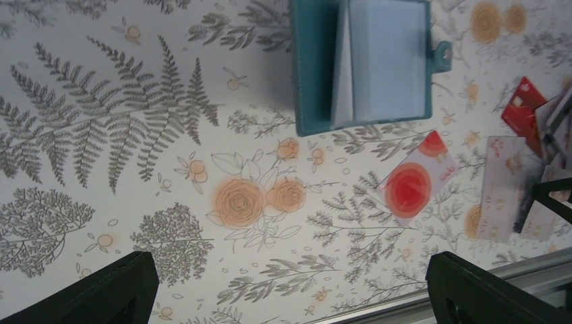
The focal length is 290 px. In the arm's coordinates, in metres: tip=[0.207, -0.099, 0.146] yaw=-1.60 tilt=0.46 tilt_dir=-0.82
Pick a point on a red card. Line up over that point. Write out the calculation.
Red card: at (527, 99)
Spot straight below the gripper: (233, 186)
Offset right in the picture ≈ 0.317 m
Offset up in the picture ≈ 0.069 m
Picture right, in the arm's axes = (cos(yaw), sin(yaw)) = (cos(-1.60), sin(-1.60)) = (-0.029, -1.000)
Picture up, in the arm's axes = (-sin(yaw), cos(yaw)) = (1.000, -0.029)
Move = offset right × picture right + offset up × picture up = 0.317 × (-0.029, -1.000) + 0.069 × (1.000, -0.029) = (0.060, -0.319) m
New position = tip + move = (0.207, -0.099) + (0.060, -0.319) = (0.267, -0.418) m
Length of the move = √(0.060² + (-0.319)²) = 0.325 m
Lined up before the move (within 0.02 m)? 0.325 ≥ 0.02, so no
